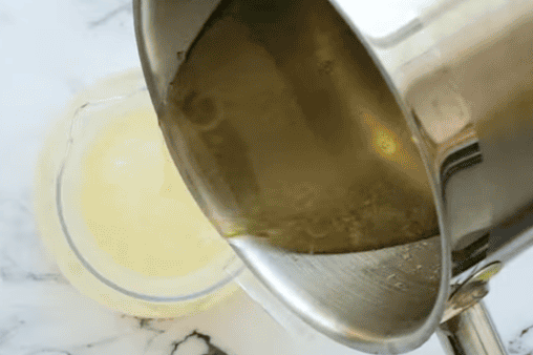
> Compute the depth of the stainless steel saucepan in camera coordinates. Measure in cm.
42cm.
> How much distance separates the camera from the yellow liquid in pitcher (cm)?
66cm.
